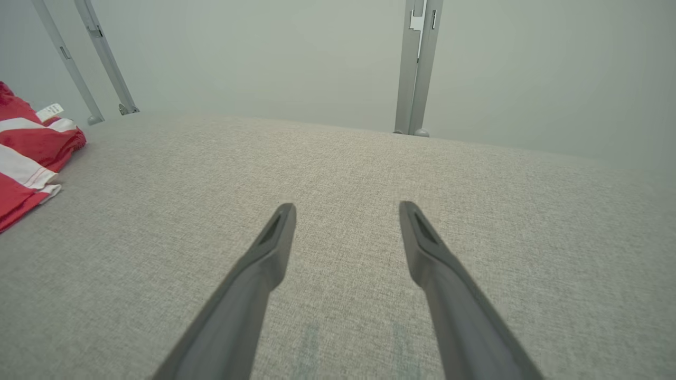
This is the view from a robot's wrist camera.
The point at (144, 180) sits 27.5 centimeters from the camera.
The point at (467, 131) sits 64.5 centimeters from the camera.
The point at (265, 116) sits 80.5 centimeters from the camera.
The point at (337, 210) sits 22.4 centimeters from the camera.
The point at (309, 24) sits 61.3 centimeters from the camera.
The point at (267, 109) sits 78.7 centimeters from the camera.
